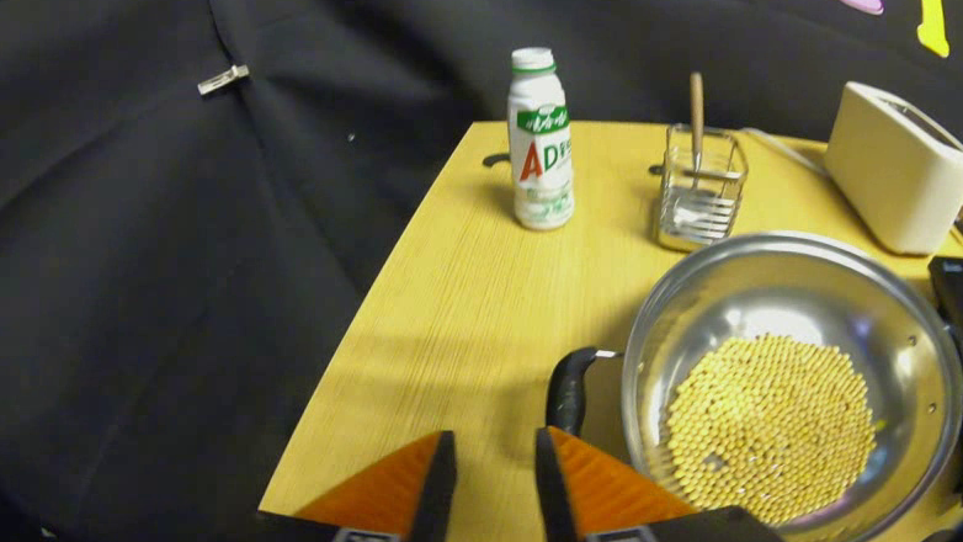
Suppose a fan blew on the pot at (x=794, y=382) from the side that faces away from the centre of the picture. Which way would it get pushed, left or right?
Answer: left
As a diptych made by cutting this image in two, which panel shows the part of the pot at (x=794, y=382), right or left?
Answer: right
